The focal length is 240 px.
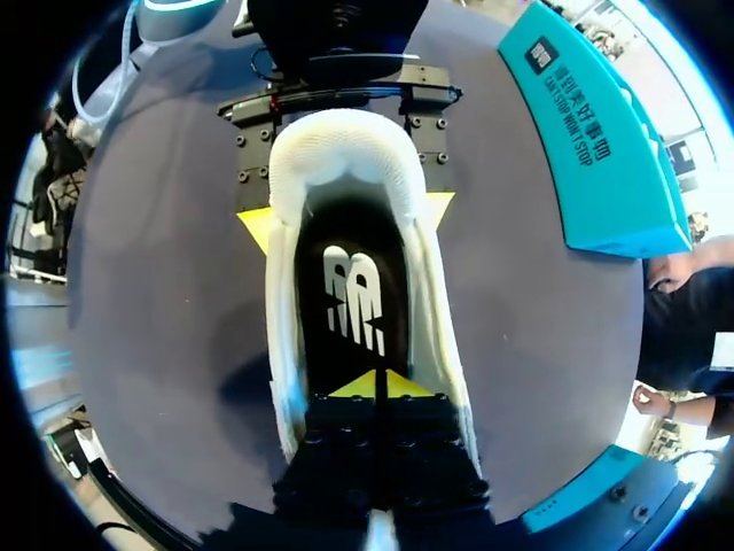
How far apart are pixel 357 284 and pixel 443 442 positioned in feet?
0.27

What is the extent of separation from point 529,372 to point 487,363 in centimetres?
5.8

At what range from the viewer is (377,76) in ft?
0.27

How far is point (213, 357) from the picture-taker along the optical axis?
0.14 meters

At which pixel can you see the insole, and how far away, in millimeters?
(349,288), 121 millimeters

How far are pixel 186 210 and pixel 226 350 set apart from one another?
0.391ft

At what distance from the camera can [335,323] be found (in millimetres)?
121

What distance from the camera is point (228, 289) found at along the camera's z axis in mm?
150

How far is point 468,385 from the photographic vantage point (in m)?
0.18

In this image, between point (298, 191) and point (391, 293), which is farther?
point (391, 293)

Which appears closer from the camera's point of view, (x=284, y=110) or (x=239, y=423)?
(x=284, y=110)

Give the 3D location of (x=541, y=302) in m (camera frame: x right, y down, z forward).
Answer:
(0.156, 0.020, 0.200)

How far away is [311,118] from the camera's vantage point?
0.05m

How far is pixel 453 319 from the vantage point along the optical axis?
18.0 centimetres

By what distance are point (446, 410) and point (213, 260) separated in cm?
17.7

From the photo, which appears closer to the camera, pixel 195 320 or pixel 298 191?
pixel 298 191

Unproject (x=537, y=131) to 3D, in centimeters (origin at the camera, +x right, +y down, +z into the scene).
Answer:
(19.7, -19.3, 21.7)

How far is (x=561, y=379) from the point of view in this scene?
204 mm
